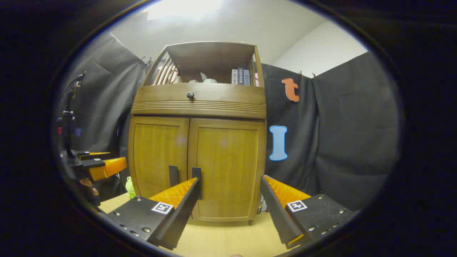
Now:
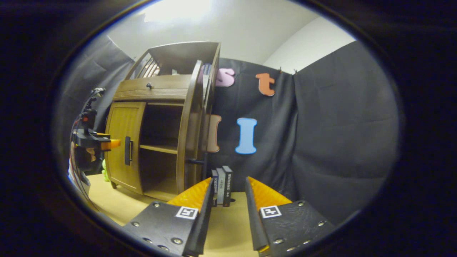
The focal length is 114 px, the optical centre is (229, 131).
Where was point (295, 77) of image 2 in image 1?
[314, 81]
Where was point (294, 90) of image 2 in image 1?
[314, 95]
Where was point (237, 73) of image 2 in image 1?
[265, 78]
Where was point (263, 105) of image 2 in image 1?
[290, 111]
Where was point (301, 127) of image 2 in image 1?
[323, 132]
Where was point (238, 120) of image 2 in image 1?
[271, 127]
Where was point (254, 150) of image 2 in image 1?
[285, 156]
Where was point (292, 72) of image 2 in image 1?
[311, 76]
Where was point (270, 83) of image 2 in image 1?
[295, 89]
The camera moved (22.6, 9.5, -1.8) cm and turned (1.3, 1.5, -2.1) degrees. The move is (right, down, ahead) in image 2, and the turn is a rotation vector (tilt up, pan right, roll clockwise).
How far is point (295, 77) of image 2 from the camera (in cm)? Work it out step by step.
Match in image 1: (314, 81)
Lens distortion: too large to triangulate
Depth by eye ≈ 95.5 cm
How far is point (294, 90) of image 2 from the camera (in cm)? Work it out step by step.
Match in image 1: (314, 95)
Lens distortion: too large to triangulate
Depth by eye ≈ 93.0 cm
